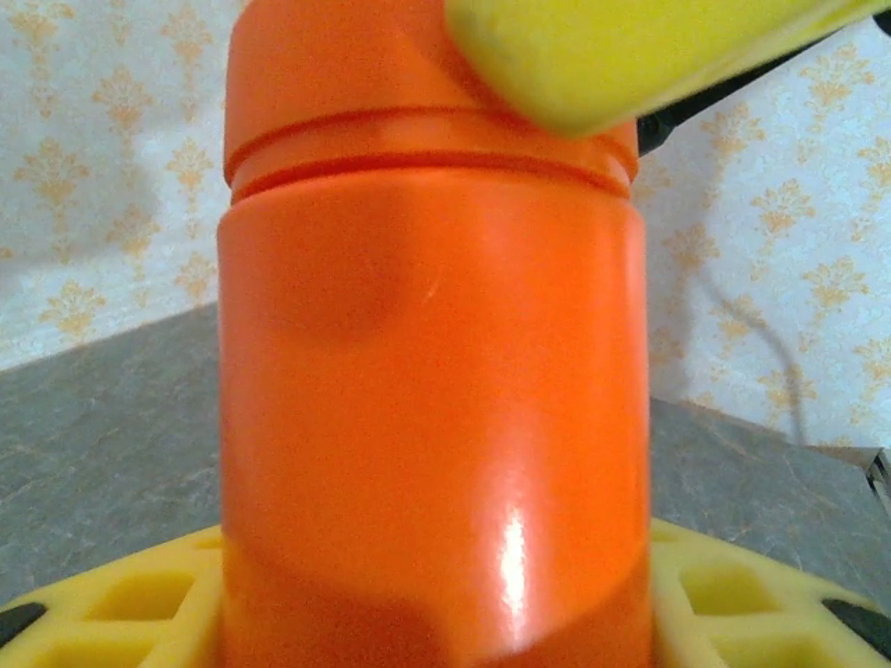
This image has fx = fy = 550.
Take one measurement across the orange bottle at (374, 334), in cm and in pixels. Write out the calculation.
Physical span ≈ 4.7 cm
Opposite edges: (219, 336), (645, 331)
Span in the image = √((645 − 219)² + (336 − 331)²) = 426 px
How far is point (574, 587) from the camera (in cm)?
5.3
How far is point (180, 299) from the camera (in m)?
0.62
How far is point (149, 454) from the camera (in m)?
0.40
